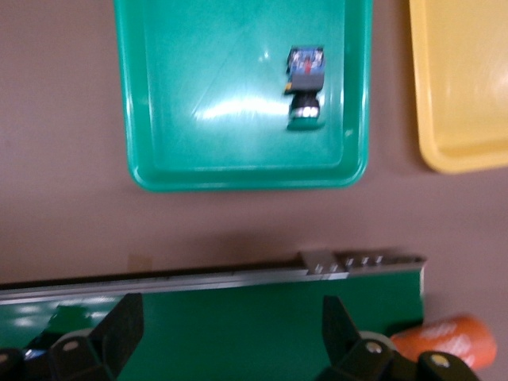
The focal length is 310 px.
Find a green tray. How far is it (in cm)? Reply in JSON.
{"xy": [203, 61], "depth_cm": 32.9}
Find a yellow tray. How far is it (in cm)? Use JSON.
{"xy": [459, 35], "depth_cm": 32.0}
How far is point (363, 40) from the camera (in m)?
0.304
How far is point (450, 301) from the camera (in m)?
0.369
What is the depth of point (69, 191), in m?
0.352
